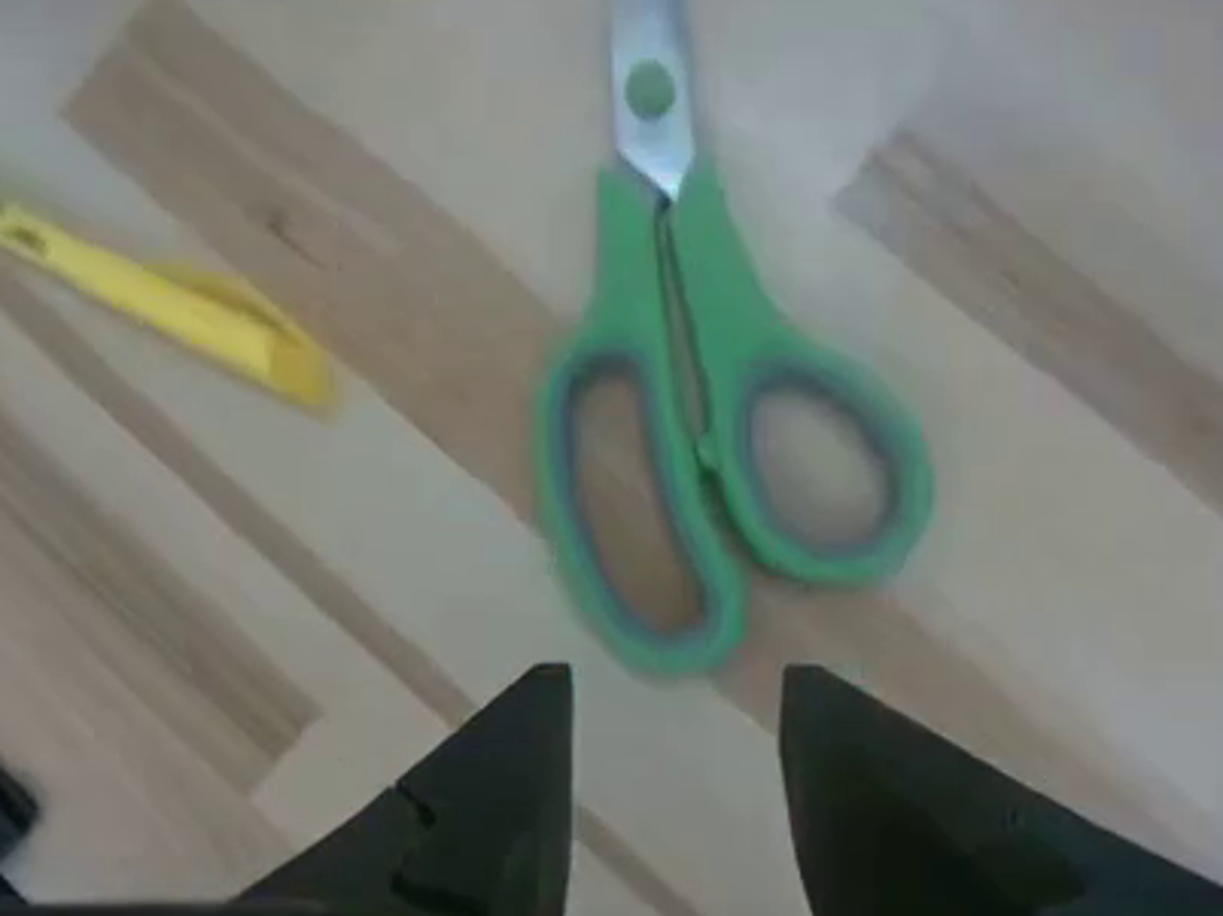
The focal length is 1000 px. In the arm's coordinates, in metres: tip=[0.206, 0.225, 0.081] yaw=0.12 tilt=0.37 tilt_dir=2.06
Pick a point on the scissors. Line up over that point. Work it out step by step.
Scissors: pixel (673, 254)
Where the gripper would land: (697, 614)
Gap right in the image ≈ -0.005 m
Gap up in the image ≈ 0.074 m
Image right, in the arm's axes = (cos(yaw), sin(yaw)) = (cos(0.12), sin(0.12)) = (0.993, 0.120)
Image up, in the arm's axes = (-sin(yaw), cos(yaw)) = (-0.120, 0.993)
Move = gap right · image right + gap up · image up = -0.005 · (0.993, 0.120) + 0.074 · (-0.120, 0.993) = (-0.014, 0.073) m
Target = tip + move = (0.206, 0.225) + (-0.014, 0.073) = (0.192, 0.298) m
Length of the move = √((-0.014)² + 0.073²) = 0.074 m
Lined up before moving (within 0.02 m)? 0.074 ≥ 0.02, so no
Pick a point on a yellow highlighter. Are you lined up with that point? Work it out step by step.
Yellow highlighter: pixel (199, 308)
Where the gripper would land: (697, 614)
Gap right in the image ≈ -0.107 m
Gap up in the image ≈ 0.065 m
Image right, in the arm's axes = (cos(yaw), sin(yaw)) = (cos(0.12), sin(0.12)) = (0.993, 0.120)
Image up, in the arm's axes = (-sin(yaw), cos(yaw)) = (-0.120, 0.993)
Move = gap right · image right + gap up · image up = -0.107 · (0.993, 0.120) + 0.065 · (-0.120, 0.993) = (-0.114, 0.052) m
Target = tip + move = (0.206, 0.225) + (-0.114, 0.052) = (0.092, 0.277) m
Length of the move = √((-0.114)² + 0.052²) = 0.125 m
Lined up (within 0.02 m)? 0.125 ≥ 0.02, so no
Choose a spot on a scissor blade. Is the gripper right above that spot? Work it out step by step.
Scissor blade: pixel (637, 41)
Where the gripper would land: (697, 614)
Gap right in the image ≈ -0.014 m
Gap up in the image ≈ 0.121 m
Image right, in the arm's axes = (cos(yaw), sin(yaw)) = (cos(0.12), sin(0.12)) = (0.993, 0.120)
Image up, in the arm's axes = (-sin(yaw), cos(yaw)) = (-0.120, 0.993)
Move = gap right · image right + gap up · image up = -0.014 · (0.993, 0.120) + 0.121 · (-0.120, 0.993) = (-0.028, 0.118) m
Target = tip + move = (0.206, 0.225) + (-0.028, 0.118) = (0.178, 0.343) m
Length of the move = √((-0.028)² + 0.118²) = 0.121 m
Lined up (within 0.02 m)? 0.121 ≥ 0.02, so no
